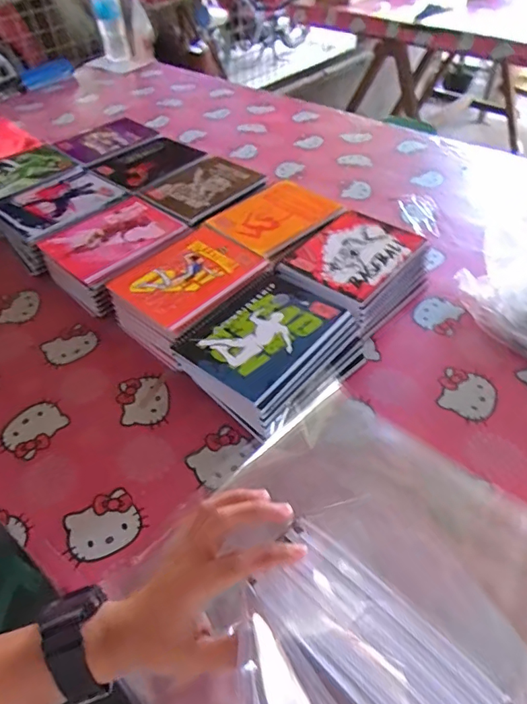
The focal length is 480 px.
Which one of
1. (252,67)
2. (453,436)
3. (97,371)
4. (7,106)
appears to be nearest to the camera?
(453,436)

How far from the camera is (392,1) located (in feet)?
7.454

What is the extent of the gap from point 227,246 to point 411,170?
0.557 metres

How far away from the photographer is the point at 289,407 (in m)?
0.600

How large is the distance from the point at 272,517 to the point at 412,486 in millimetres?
289

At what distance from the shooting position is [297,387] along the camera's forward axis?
1.966 feet

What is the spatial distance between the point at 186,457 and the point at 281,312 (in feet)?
0.745

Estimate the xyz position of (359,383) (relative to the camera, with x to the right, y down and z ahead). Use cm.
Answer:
(13.2, 4.3, 66.0)

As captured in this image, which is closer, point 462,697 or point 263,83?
point 462,697

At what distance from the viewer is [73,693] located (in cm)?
31.9

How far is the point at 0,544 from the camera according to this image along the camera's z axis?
128.6 centimetres

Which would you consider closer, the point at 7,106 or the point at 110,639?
the point at 110,639

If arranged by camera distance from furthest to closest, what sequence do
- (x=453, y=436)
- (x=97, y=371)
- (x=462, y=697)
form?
(x=97, y=371), (x=453, y=436), (x=462, y=697)

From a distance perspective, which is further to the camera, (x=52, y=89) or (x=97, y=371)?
(x=52, y=89)

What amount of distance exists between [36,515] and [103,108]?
127.2cm

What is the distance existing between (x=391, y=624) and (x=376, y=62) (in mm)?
2427

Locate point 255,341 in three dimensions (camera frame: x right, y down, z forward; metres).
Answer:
(-0.010, -0.013, 0.624)

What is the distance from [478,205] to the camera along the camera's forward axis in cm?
97.0

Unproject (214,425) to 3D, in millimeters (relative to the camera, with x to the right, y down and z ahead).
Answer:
(-64, 95, 628)

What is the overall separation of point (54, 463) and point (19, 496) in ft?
0.171

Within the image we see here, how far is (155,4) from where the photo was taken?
1.909m

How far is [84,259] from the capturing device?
77.7cm

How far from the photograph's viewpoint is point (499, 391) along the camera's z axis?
647 mm
